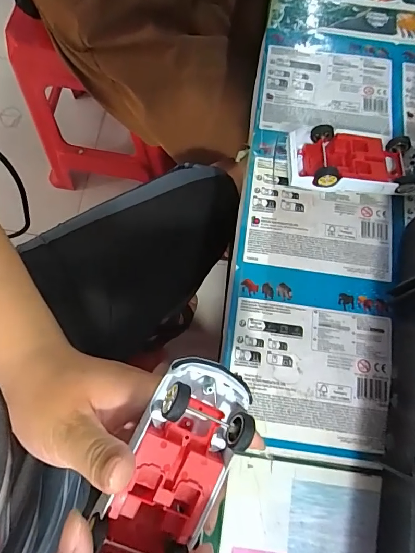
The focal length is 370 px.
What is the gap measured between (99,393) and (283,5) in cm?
45.5

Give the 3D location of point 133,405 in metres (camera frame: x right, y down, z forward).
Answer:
(-0.042, 0.073, 0.214)

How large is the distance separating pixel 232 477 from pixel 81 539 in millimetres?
143

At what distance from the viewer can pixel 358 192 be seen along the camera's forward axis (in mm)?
343

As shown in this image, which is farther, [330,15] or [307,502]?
[330,15]

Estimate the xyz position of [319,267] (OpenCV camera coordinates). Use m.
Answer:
(0.101, -0.009, 0.335)

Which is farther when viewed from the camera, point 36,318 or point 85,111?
point 85,111

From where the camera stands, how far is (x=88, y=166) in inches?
39.49

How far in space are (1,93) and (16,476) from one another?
137.7cm

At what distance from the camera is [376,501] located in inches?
11.26

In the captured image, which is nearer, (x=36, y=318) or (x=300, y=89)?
(x=36, y=318)

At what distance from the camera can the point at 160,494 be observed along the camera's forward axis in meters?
0.199

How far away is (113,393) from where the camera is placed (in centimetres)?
21.5

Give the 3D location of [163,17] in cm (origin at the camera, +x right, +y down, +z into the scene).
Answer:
(-7.2, -43.2, 60.6)

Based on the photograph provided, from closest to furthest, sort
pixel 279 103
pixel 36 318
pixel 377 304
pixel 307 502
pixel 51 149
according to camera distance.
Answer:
pixel 36 318, pixel 307 502, pixel 377 304, pixel 279 103, pixel 51 149

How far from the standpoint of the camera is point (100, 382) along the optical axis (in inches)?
8.56

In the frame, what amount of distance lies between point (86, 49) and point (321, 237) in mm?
507

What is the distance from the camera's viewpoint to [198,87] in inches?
24.09

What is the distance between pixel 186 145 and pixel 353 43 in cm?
35.6

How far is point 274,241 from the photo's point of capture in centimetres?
34.0

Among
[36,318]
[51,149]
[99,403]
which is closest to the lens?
[99,403]

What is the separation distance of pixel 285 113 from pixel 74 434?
34.3 cm

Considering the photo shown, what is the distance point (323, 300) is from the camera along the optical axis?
327 mm
